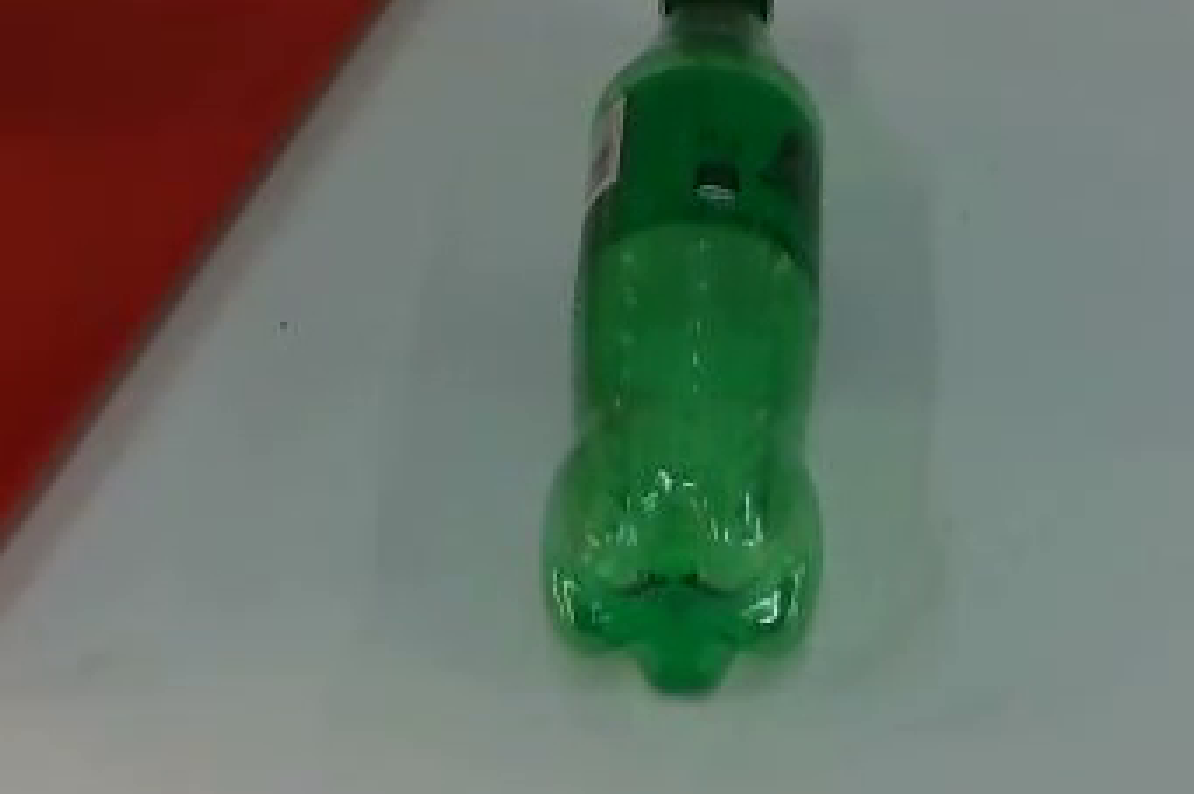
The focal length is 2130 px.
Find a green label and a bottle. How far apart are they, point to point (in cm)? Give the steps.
Green label: at (702, 148), depth ~ 51.3 cm
Bottle: at (688, 519), depth ~ 44.9 cm
Difference across the image ~ 9.1 cm
Depth difference = 51.3 - 44.9 = 6.4 cm
Straight-line distance = sqrt(difference across the image**2 + depth difference**2) = sqrt(9.1**2 + 6.4**2) = 11.1 cm
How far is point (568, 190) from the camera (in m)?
0.596
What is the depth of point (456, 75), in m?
0.630
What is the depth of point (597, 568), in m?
0.458
